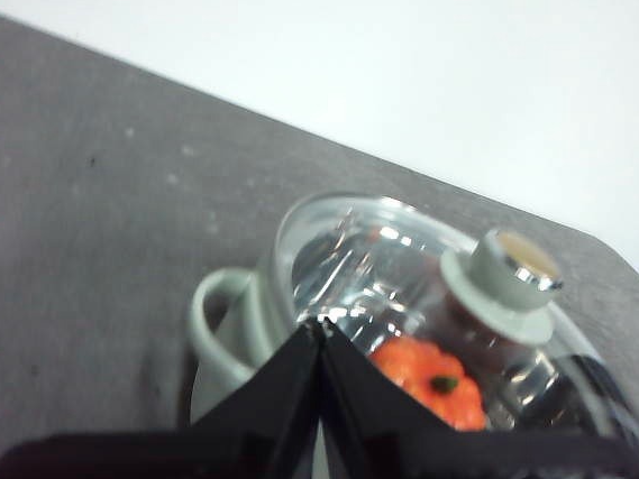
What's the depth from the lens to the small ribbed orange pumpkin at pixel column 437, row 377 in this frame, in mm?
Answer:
298 mm.
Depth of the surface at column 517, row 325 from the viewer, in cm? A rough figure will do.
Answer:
27 cm.
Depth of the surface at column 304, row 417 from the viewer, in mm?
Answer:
102 mm.
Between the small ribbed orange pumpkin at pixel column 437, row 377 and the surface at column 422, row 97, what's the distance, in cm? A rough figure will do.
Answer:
66 cm.
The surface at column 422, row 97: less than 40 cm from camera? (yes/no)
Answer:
No.
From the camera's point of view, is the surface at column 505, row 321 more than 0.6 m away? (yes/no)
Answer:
No.
